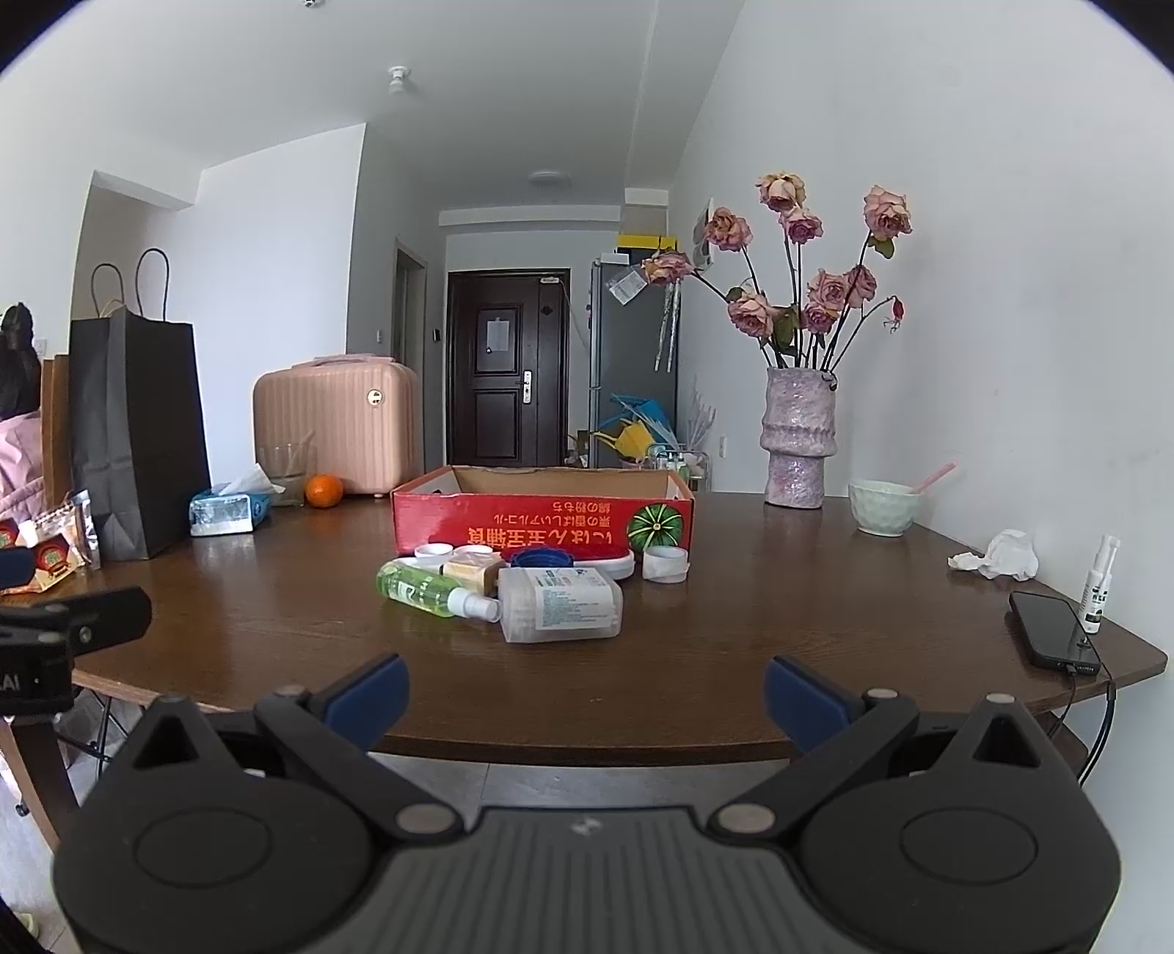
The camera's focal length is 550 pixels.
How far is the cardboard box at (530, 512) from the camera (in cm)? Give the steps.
Physical span ≈ 31.5 cm
Edges: (393, 509), (692, 516)
Span in pixels = sqrt((692 - 393)^2 + (516 - 509)^2) = 299 px
Depth = focal length * physical span / span in pixels = 550 * 31.5 / 299 = 57.9 cm
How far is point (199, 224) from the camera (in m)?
2.50
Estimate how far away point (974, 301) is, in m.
0.60
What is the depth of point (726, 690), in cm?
32.1
